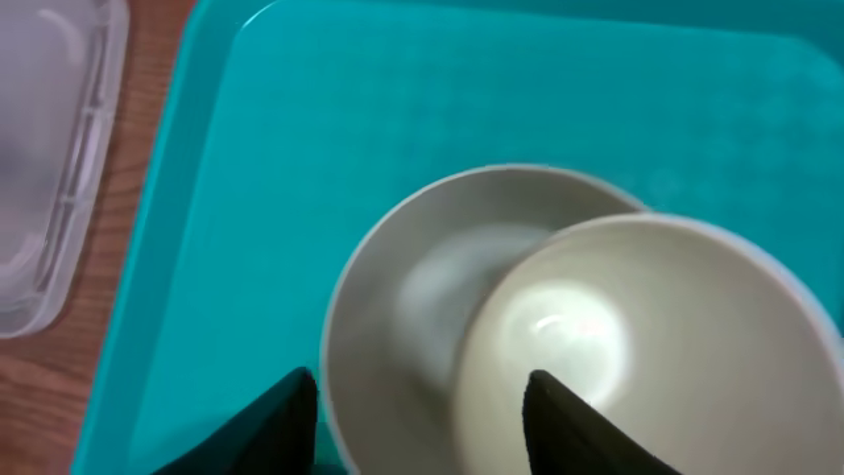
Align with the teal tray located at 265,158: left or right?
left
on the wrist cam picture how far up or down is the teal tray located at 265,158 from where the fingers aim
In cm, please. A rough figure will do.
up: 2
camera to the teal tray located at 265,158 distance pls
In cm, please. A rough figure will do. Leave out the unit.
20
Does the ray from the fingers go within 1 cm of the grey bowl located at 397,304? (Y/N)
N
